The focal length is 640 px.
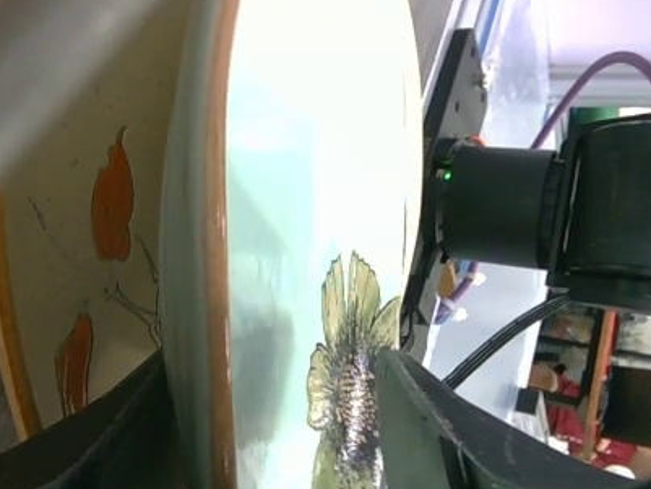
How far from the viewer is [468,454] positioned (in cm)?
8.0

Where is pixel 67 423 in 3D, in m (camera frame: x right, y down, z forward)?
(-0.038, 0.026, 0.091)

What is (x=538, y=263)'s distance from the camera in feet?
1.054

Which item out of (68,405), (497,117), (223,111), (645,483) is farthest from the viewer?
(497,117)

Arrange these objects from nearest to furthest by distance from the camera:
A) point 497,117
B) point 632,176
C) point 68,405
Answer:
point 68,405
point 632,176
point 497,117

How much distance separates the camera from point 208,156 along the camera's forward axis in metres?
0.082

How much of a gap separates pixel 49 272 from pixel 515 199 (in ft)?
0.813

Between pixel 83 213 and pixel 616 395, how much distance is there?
3386 mm

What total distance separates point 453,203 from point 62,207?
238 mm

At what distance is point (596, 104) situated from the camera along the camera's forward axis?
2.225 ft

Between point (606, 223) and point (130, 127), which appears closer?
point (130, 127)

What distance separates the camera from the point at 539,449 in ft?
0.274

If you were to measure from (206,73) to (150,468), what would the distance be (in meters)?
0.059

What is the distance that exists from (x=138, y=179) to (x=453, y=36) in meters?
0.281

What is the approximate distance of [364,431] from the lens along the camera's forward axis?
0.155m

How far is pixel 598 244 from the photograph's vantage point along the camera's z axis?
11.24 inches

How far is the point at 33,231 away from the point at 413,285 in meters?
0.240

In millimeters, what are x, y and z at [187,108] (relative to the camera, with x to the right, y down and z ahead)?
(-18, -18, 83)

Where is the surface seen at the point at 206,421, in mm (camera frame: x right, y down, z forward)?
(-17, 26, 90)

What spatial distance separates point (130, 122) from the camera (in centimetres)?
14.1

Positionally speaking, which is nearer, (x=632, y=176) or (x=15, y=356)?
(x=15, y=356)

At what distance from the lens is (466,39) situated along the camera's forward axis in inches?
14.81
